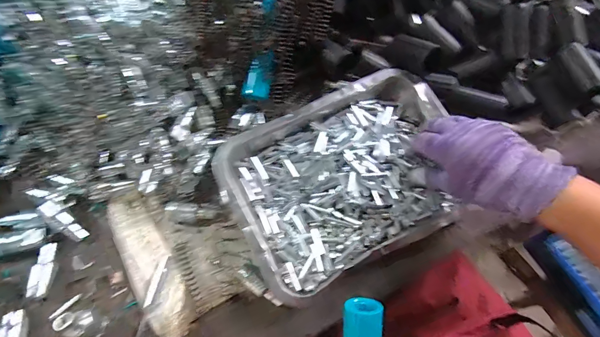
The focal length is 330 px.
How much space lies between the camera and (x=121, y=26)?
38.7 centimetres

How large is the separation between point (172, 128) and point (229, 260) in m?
0.172

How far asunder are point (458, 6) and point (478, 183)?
0.820 feet

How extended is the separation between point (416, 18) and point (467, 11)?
2.46 inches

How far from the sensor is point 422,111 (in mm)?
381

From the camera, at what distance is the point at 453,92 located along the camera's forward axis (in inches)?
15.22

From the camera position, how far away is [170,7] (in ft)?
1.286

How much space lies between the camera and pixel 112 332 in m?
0.318

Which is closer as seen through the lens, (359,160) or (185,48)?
(359,160)

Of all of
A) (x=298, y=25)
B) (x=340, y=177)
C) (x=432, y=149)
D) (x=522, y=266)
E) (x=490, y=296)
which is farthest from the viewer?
(x=522, y=266)

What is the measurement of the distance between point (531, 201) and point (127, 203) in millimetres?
400

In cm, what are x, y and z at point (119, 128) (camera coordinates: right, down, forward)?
(-21.0, -4.6, 37.9)

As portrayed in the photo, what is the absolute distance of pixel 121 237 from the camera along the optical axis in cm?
35.3

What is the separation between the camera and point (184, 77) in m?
0.398

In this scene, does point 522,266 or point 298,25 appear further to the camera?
point 522,266

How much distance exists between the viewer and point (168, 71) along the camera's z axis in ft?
1.283

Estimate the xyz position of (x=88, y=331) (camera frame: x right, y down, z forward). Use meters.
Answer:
(-0.191, 0.147, 0.295)

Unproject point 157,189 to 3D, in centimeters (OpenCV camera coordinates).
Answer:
(-15.6, 2.3, 35.6)

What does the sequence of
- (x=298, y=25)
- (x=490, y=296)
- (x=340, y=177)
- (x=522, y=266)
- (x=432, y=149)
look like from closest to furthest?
(x=432, y=149), (x=340, y=177), (x=298, y=25), (x=490, y=296), (x=522, y=266)

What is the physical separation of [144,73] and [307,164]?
8.76 inches

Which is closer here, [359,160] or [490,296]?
[359,160]

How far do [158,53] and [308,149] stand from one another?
21.4 cm

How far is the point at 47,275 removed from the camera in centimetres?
32.9
